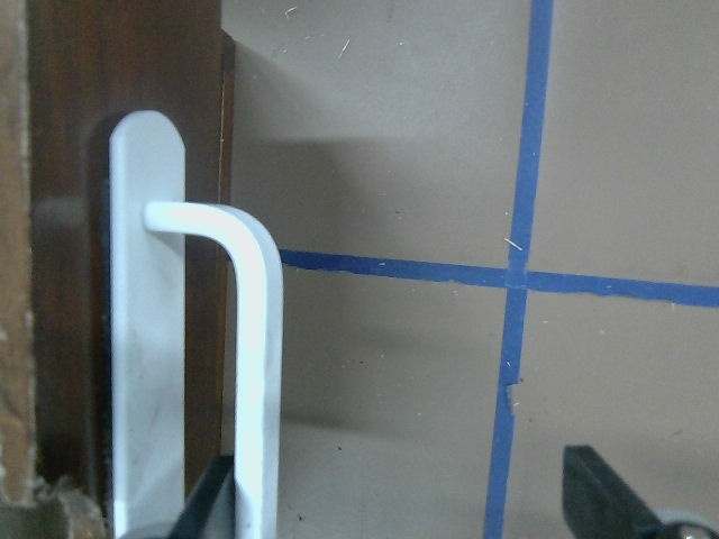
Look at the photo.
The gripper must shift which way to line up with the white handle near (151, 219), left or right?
left
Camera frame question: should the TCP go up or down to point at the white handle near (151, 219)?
up
